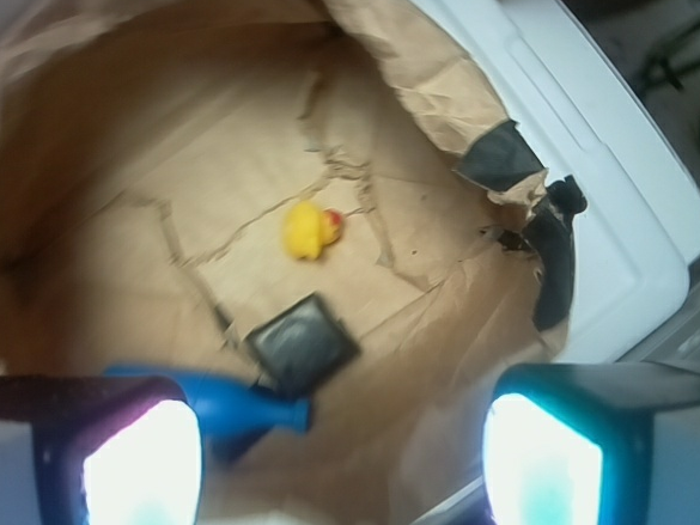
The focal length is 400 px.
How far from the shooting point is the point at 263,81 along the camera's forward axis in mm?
226

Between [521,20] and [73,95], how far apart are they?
0.823ft

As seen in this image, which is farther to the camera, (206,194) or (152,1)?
(206,194)

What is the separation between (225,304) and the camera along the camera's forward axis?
0.22 m

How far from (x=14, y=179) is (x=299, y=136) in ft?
0.49

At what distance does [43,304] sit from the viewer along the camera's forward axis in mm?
214

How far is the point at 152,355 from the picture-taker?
21.7cm

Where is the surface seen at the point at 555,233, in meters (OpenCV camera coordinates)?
(0.059, -0.008, 0.114)

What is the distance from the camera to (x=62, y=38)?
0.13m

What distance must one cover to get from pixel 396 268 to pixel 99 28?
176 mm

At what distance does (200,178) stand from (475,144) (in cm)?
16.1

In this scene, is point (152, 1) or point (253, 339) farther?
point (253, 339)

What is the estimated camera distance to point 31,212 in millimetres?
202

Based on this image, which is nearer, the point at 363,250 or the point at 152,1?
the point at 152,1

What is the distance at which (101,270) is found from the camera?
0.22 meters

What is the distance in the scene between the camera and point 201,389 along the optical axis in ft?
0.65

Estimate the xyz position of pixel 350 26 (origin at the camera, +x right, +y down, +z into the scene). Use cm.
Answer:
(0.0, -7.7, 12.6)

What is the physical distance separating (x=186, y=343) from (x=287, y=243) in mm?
82

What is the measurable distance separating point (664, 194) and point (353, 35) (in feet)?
0.70

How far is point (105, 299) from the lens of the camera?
0.22 meters

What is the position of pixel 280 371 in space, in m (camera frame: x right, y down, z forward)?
(-0.035, 0.056, 0.200)
